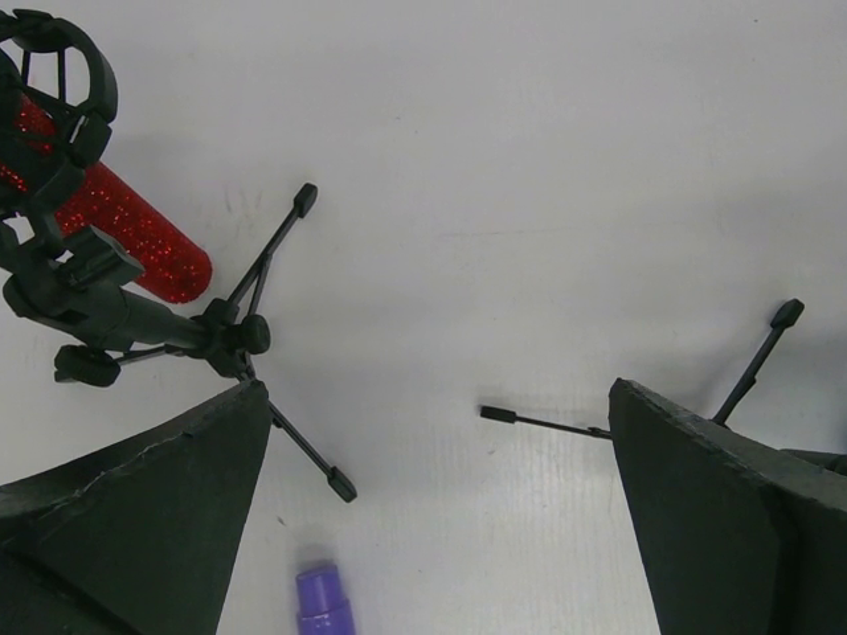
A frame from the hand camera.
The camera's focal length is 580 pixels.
What advance is still needed to bring the fingertips level with the tripod leg at (340, 483) in cm? 6.4 cm
how far left or right do the fingers have to go to be in line with the tripod leg at (340, 483)
Use cm. 6.3 cm to the left
If I wanted my jaws lined up with the red sequinned microphone at (13, 148), how far would I slide sideways in cm? 14.7 cm to the left
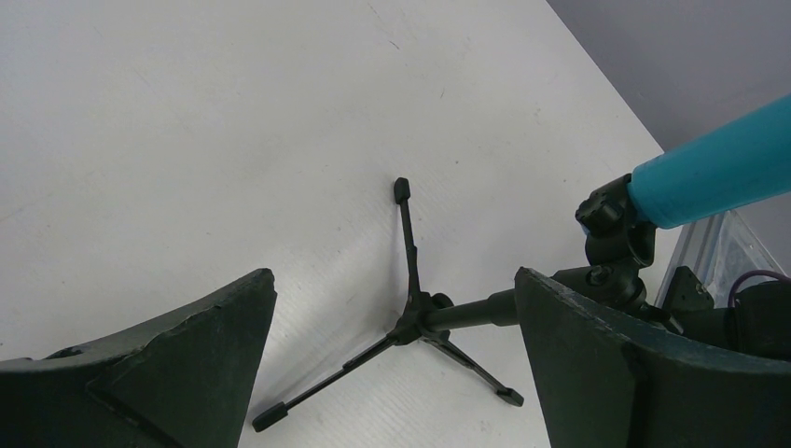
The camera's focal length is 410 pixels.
What advance is still needed to bring the fingertips level with the black tripod stand at (410, 330) in cm? 4.3 cm
how far left or right do the fingers have to go to be in line with the tripod leg at (275, 413)
Use cm. 7.7 cm to the left
If I wanted my jaws lined up with the black tripod stand at (410, 330), how far would I slide sideways in cm? 0.8 cm to the right
